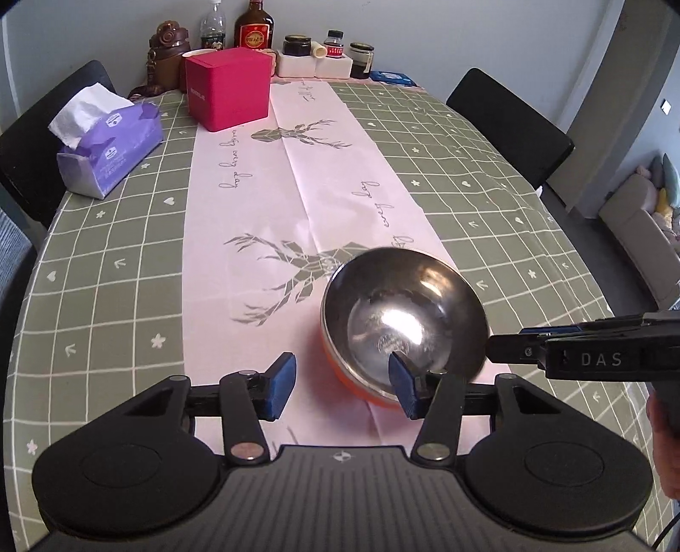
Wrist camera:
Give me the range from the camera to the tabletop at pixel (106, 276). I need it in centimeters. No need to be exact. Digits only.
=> 27
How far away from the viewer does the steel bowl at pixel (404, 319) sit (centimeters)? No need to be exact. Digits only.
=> 25
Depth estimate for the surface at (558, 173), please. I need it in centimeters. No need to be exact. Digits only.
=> 208
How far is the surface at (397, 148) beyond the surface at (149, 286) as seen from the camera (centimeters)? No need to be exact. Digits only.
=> 23
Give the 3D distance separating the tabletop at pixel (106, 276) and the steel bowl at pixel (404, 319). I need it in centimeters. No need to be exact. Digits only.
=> 30
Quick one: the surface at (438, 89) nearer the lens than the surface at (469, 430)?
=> Nope.
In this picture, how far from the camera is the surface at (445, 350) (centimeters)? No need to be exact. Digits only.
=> 23
